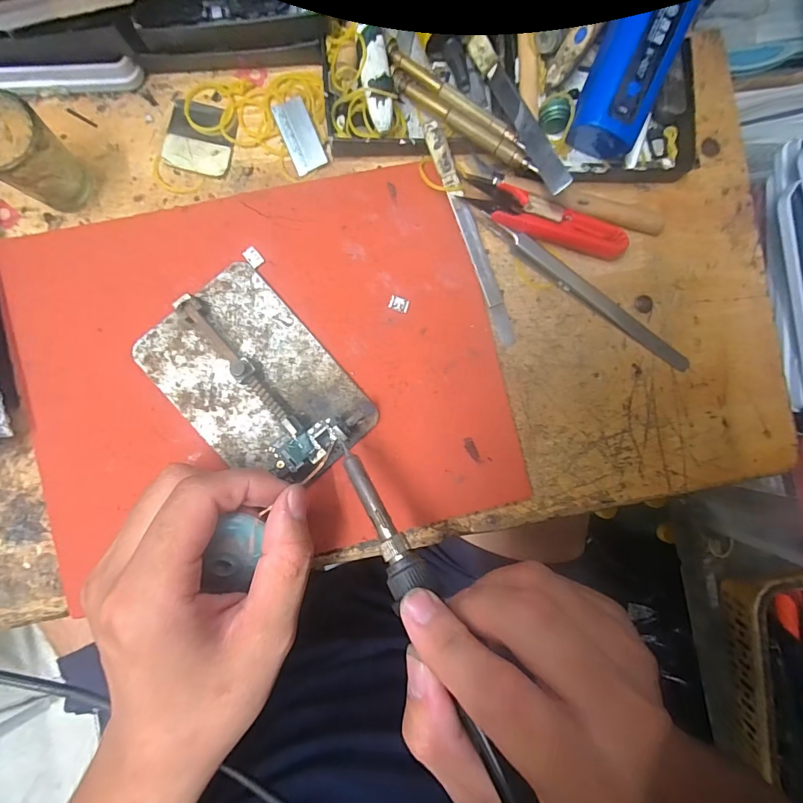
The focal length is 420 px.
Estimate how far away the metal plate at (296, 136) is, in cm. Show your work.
Edges: (285, 100), (315, 171)
Real size ≈ 4.3 cm
Size in the image = √((315 − 285)² + (171 − 100)²) = 77 px
Distance from the camera = focal length × real size ÷ size in the image = 420 × 4.3 ÷ 77 = 23.5 cm
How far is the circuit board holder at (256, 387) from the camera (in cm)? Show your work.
Edges: (179, 297), (328, 467)
Real size ≈ 12.0 cm
Size in the image = √((328 − 179)² + (467 − 297)²) = 226 px
Distance from the camera = focal length × real size ÷ size in the image = 420 × 12.0 ÷ 226 = 22.3 cm
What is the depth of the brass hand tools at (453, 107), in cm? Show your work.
Edges: (389, 58), (537, 175)
Real size ≈ 10.4 cm
Size in the image = √((537 − 389)² + (175 − 58)²) = 189 px
Distance from the camera = focal length × real size ÷ size in the image = 420 × 10.4 ÷ 189 = 23.1 cm
